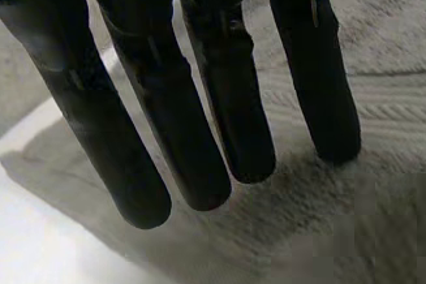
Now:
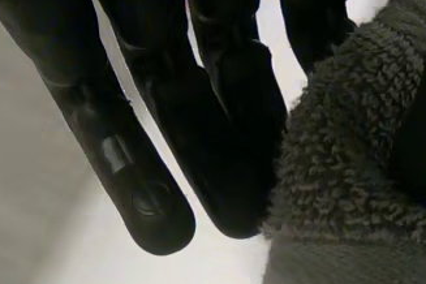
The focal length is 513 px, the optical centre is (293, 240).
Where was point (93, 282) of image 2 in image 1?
out of view
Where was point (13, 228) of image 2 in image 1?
out of view
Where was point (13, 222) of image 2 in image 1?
out of view
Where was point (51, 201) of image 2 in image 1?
out of view
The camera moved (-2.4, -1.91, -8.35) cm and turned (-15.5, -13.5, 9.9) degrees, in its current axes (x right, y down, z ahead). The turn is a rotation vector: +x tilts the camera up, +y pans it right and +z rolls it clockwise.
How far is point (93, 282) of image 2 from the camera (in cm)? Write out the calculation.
Same point in image 1: out of view, so can't triangulate
Depth ~ 47.4 cm
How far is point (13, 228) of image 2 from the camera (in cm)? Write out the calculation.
Same point in image 1: out of view, so can't triangulate
Depth ~ 59.7 cm
